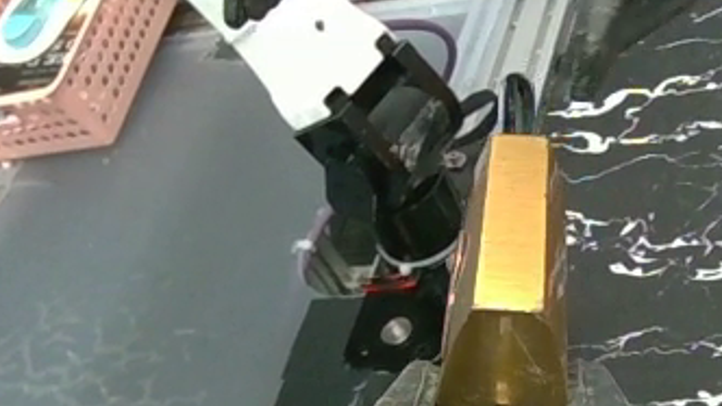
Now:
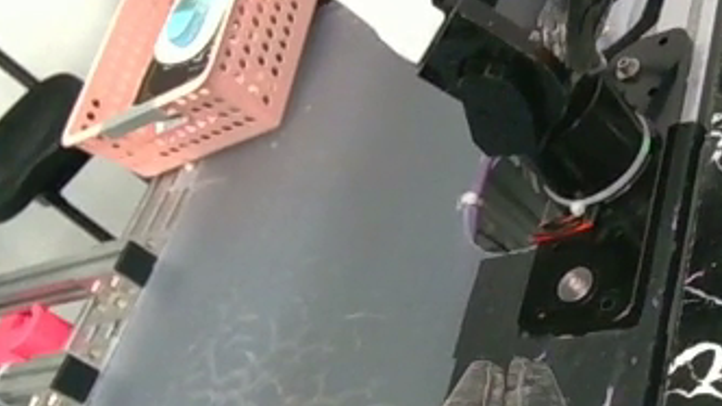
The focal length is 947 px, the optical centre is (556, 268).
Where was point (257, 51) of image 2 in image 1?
[103, 71]
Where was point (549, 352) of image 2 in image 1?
[368, 383]
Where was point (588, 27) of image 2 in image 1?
[437, 147]
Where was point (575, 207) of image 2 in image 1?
[403, 268]
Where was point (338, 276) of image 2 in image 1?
[169, 294]
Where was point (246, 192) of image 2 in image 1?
[72, 200]
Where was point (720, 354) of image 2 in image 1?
hidden
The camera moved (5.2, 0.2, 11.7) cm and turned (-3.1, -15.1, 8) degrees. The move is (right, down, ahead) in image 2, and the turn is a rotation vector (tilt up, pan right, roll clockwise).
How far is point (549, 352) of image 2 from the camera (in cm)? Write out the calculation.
Match in image 1: (368, 383)
Lens distortion: small
Corrected for the turn = (368, 383) rotated by (3.1, 15.1, -8) degrees = (634, 337)
Disparity in x = 634 - 549 = 85 px
Pixels from centre = 634 - 556 = 78 px
Depth = (focal length * move right - pixels from centre * move ahead) / disparity = (947 * 5.2 - 78 * 11.7) / 85 = (4924.4 - 912.6) / 85 = 4011.8 / 85 = 47.2 cm
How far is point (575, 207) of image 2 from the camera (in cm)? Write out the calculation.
Match in image 1: (403, 268)
Lens distortion: small
Corrected for the turn = (403, 268) rotated by (3.1, 15.1, -8) degrees = (651, 221)
Disparity in x = 651 - 575 = 76 px
Pixels from centre = 651 - 556 = 95 px
Depth = (focal length * move right - pixels from centre * move ahead) / disparity = (947 * 5.2 - 95 * 11.7) / 76 = (4924.4 - 1111.5) / 76 = 3812.9 / 76 = 50.2 cm
